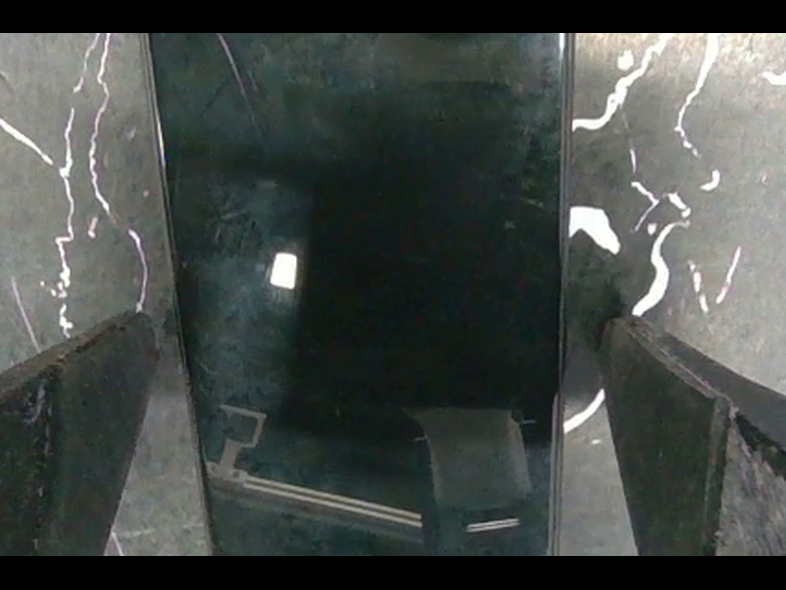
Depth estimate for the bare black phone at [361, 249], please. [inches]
about 5.5 inches
